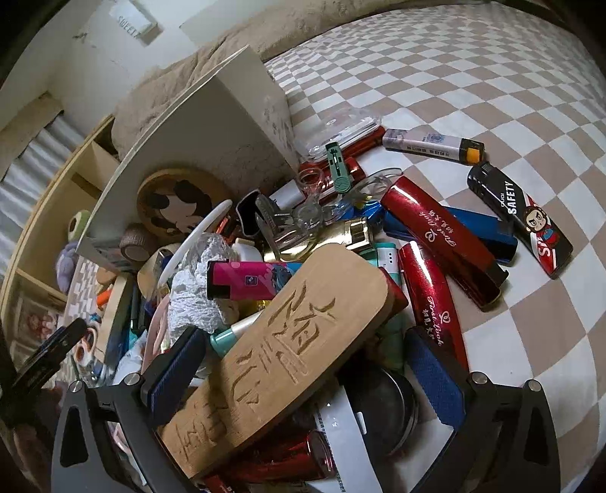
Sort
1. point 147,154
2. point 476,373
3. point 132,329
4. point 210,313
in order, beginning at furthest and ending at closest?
point 132,329, point 147,154, point 210,313, point 476,373

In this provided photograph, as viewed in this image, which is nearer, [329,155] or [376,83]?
[329,155]

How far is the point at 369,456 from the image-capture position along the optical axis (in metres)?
0.060

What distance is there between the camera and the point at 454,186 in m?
0.123

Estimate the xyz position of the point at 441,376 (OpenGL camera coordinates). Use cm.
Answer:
(5.0, -4.6, -6.4)

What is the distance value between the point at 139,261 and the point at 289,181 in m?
0.181

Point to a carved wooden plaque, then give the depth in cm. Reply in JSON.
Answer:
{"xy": [273, 361], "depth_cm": 8.3}

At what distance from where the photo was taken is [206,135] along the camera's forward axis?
0.143 meters

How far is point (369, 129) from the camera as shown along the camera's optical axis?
16.4 cm

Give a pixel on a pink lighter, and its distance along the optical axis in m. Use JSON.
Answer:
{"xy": [246, 281], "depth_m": 0.110}

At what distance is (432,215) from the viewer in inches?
4.08

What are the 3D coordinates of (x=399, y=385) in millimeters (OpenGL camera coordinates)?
(37, -52, -73)

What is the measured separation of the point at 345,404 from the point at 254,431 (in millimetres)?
37

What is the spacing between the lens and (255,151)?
0.535 feet

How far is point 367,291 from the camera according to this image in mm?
76

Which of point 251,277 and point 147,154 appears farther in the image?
point 147,154

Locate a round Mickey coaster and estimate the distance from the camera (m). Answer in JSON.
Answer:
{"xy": [182, 205], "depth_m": 0.180}

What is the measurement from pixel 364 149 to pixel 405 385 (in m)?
0.167

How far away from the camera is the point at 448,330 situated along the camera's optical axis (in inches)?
3.38

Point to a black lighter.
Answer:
(520, 220)

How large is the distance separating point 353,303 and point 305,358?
0.026 meters
